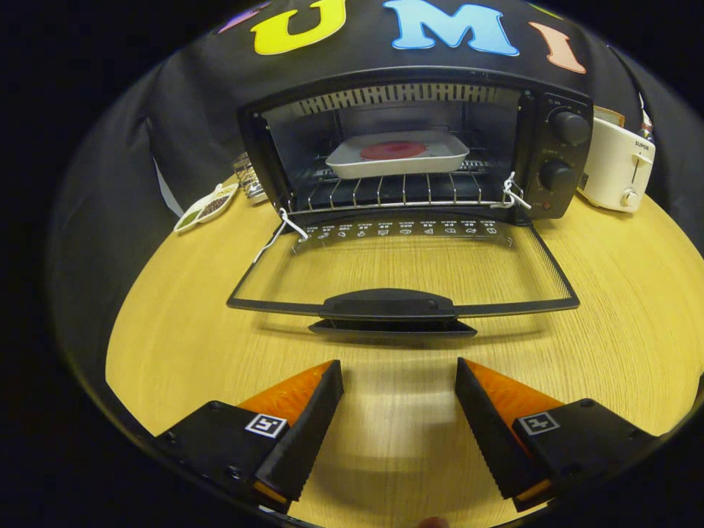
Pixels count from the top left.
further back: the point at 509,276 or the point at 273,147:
The point at 273,147.
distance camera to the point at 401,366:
15.1 cm.
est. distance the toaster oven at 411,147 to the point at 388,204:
9.9 cm.
